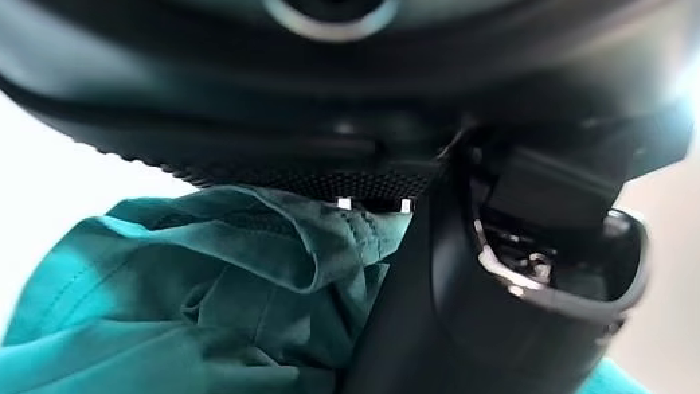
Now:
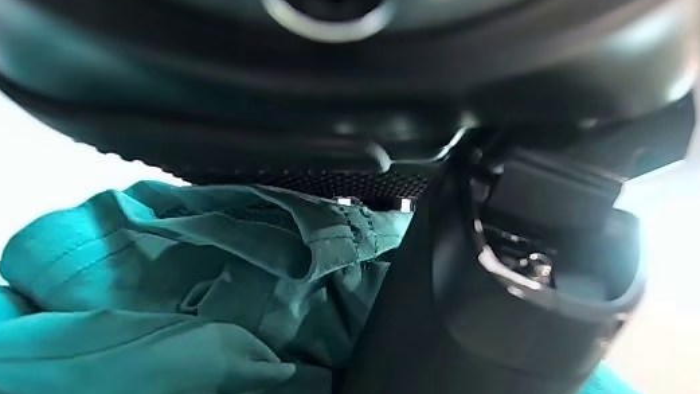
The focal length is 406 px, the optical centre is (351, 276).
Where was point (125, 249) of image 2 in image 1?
moved
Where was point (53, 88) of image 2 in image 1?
on the gripper
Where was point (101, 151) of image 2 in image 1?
on the gripper
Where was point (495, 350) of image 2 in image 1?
on the gripper
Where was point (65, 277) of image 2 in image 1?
moved
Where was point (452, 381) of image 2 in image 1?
on the gripper
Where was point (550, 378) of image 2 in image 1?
on the gripper
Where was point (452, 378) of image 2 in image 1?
on the gripper
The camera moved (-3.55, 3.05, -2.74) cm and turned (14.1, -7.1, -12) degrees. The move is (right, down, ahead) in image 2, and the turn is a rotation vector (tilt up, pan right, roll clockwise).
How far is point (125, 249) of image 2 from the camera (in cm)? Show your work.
Match in image 1: it moved, so can't triangulate
Estimated depth ≈ 9.7 cm
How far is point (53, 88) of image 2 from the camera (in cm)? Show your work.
Match in image 1: it moves with the camera, so can't triangulate
Estimated depth ≈ 6.0 cm
